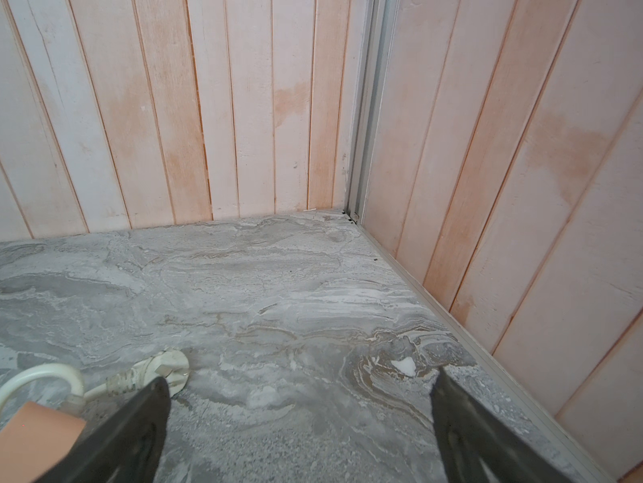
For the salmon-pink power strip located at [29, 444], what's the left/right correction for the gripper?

Left by 13.2 cm.

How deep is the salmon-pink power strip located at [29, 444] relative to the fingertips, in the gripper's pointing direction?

Around 1.1 cm.

